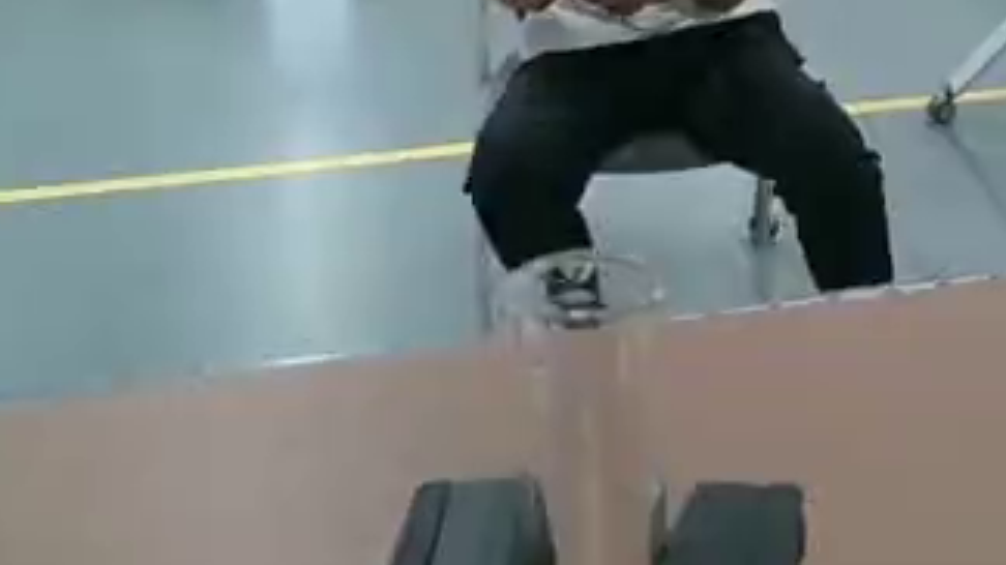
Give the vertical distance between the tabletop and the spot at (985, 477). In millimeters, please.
About 0 millimeters.

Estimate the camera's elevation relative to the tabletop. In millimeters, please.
About 414 millimeters.

